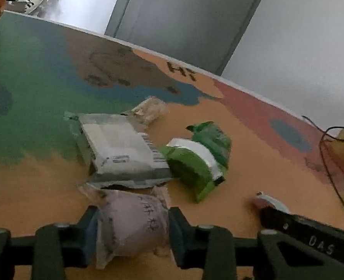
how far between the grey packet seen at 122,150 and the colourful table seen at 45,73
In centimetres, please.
It's about 15.3 centimetres.
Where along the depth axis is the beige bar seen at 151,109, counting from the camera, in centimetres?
The camera is 28.3 centimetres from the beige bar seen at 151,109.
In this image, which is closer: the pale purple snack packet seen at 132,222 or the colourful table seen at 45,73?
It looks like the pale purple snack packet is nearer.
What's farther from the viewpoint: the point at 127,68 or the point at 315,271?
The point at 127,68, it's more distant.
